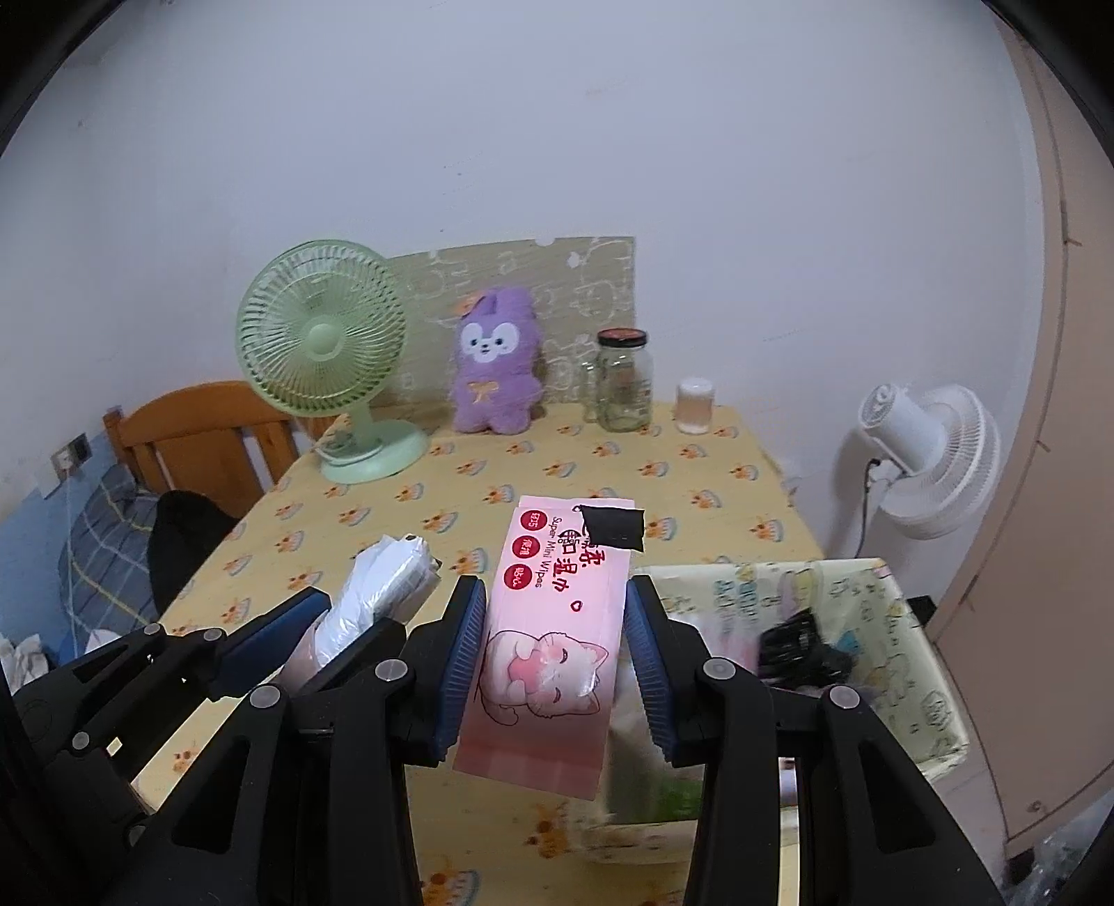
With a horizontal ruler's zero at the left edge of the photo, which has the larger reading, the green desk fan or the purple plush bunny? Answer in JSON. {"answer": "the purple plush bunny"}
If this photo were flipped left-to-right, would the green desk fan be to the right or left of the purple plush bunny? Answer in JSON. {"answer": "right"}
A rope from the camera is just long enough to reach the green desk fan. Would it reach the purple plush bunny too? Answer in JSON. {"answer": "no"}
